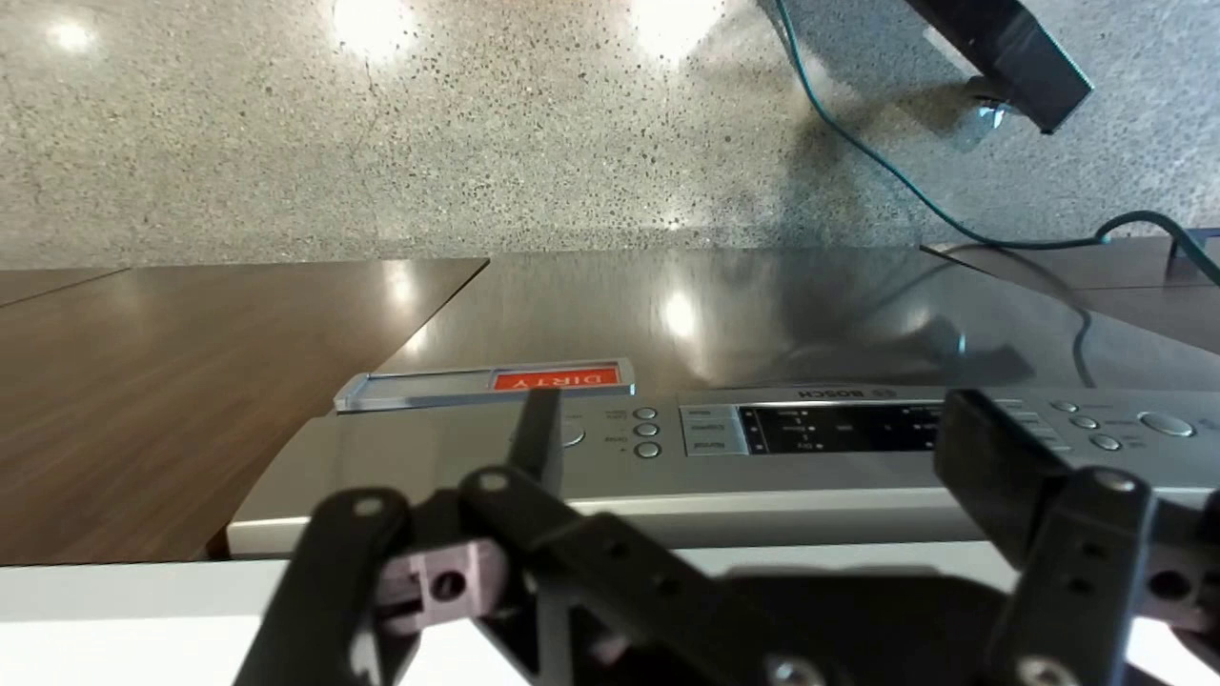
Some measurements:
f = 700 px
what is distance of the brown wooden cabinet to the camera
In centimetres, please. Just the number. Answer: 47.5
